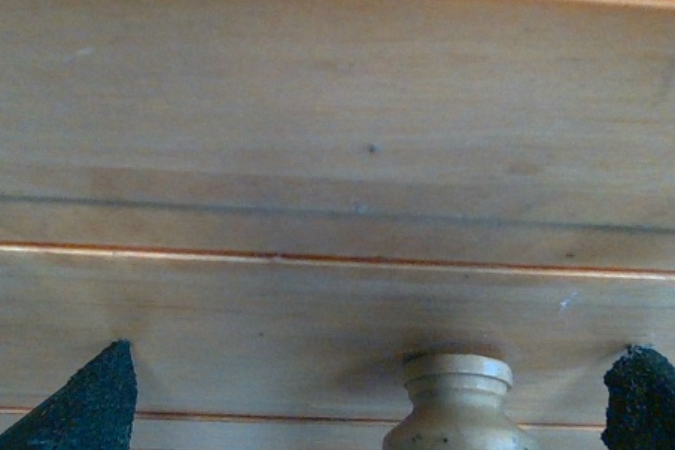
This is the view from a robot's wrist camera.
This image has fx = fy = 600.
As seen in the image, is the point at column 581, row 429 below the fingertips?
Yes.
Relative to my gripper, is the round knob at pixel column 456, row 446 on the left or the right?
Right.
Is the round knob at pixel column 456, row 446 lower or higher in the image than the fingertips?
Lower.
